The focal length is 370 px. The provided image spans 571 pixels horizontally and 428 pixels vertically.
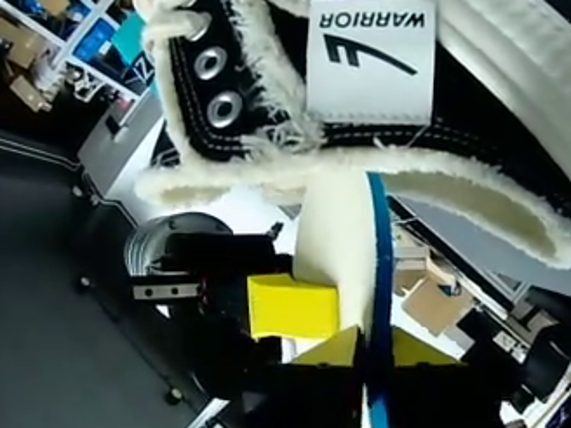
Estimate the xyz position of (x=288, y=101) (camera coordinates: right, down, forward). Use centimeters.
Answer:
(0.0, -3.0, 9.6)

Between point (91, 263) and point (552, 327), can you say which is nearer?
point (552, 327)

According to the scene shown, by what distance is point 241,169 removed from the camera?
0.097m

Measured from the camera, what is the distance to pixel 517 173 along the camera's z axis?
0.080 m

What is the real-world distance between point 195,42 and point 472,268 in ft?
4.507

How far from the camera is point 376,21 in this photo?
0.275 feet

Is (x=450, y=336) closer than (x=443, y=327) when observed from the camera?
No

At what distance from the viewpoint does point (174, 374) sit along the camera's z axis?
130.43 inches

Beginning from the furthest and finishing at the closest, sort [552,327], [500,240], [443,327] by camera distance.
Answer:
[552,327] → [443,327] → [500,240]

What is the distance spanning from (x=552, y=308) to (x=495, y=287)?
1.157 meters

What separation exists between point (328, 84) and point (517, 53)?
0.171ft

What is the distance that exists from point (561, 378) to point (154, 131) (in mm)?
4020

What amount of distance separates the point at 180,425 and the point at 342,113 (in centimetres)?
397.6

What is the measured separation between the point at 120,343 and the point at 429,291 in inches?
117.99

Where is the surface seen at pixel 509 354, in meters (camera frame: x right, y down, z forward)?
(1.783, 1.226, 2.473)

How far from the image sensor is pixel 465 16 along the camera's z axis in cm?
7.7

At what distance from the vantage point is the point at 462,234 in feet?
1.634

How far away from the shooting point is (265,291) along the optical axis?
0.488 ft

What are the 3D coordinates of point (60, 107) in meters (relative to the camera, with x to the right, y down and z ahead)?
(-2.299, -0.963, 3.021)

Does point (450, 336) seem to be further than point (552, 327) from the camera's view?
Yes

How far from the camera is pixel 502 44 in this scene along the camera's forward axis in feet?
0.246

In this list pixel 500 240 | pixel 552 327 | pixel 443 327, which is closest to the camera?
pixel 500 240

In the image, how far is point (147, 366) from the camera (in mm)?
3267
